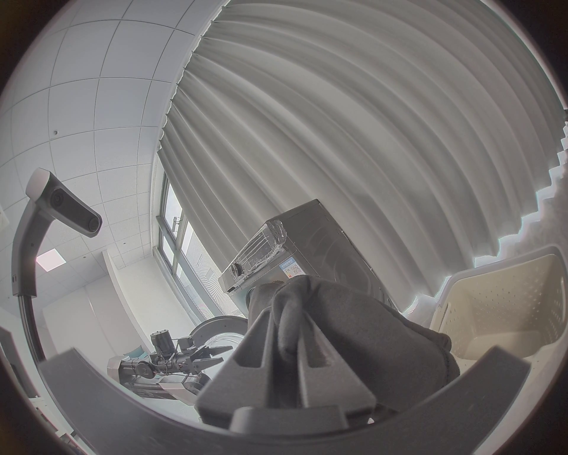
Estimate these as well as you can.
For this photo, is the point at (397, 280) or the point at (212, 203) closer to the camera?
The point at (397, 280).

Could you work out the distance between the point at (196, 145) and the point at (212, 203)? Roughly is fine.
Approx. 0.6 meters.

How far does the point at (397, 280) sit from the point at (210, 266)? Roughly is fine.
Approx. 2.4 meters.

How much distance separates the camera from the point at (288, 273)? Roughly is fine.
Approx. 0.5 meters.

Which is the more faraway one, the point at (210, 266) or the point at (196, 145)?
The point at (210, 266).

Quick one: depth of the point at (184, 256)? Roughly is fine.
Approx. 2.7 meters.

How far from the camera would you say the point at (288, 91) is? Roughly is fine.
Approx. 0.7 meters.

